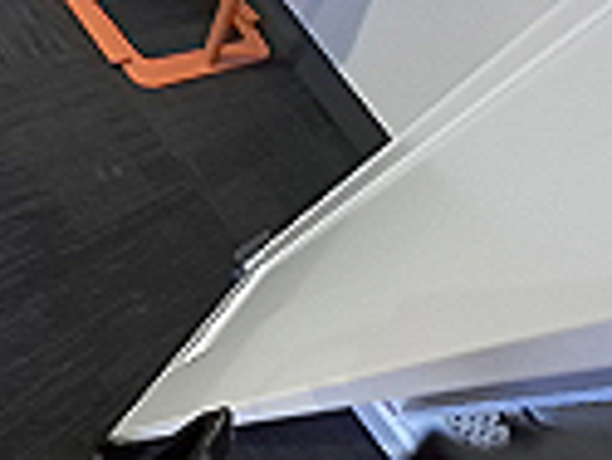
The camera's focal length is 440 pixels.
Question: Which one's further back, pixel (70, 144) or pixel (212, 115)?
1. pixel (212, 115) 2. pixel (70, 144)
Answer: 1.

Question: Between pixel (85, 168) and pixel (301, 90), which is nearer the lens?
1. pixel (85, 168) 2. pixel (301, 90)
Answer: 1.

Question: What is the distance between the camera and pixel (51, 61)?
1. 79.3 centimeters 2. 38.9 centimeters
Answer: 1.

Question: Which lies at the greater depth: pixel (217, 193) or pixel (90, 266)?
1. pixel (90, 266) 2. pixel (217, 193)
Answer: 2.

